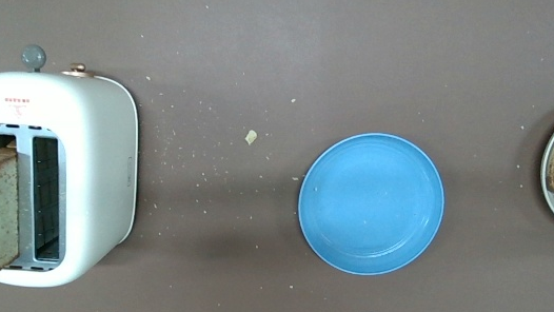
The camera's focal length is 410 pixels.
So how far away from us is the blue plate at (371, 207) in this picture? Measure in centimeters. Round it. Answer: 57
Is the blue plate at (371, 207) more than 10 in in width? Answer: nope
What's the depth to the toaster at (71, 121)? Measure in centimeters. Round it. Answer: 40
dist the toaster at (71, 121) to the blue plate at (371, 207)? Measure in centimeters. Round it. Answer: 39
